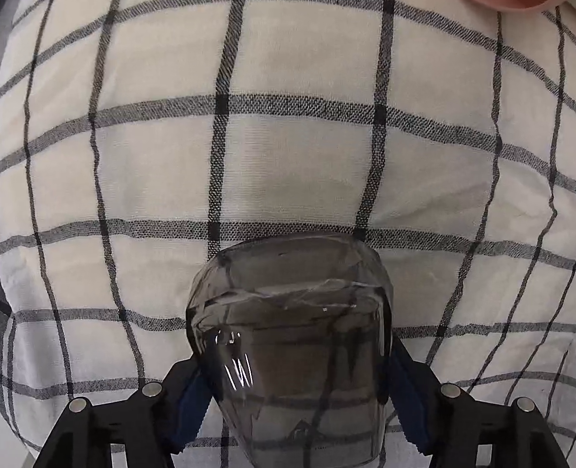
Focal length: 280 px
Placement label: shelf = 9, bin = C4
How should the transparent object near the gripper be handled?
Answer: It should be held gently but securely, as its smooth surface may slip and it could be breakable.
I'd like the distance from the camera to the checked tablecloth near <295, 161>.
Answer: Maybe 0.092 metres.
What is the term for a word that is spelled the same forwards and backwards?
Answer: Such a word is called a palindrome.
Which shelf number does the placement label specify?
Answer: The placement label specifies shelf 9.
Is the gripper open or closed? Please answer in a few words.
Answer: The gripper is open.
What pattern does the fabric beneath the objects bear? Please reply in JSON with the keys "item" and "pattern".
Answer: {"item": "fabric", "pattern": "dark grid lines on a white ground"}
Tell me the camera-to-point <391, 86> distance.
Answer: The camera is 0.082 metres from point <391, 86>.
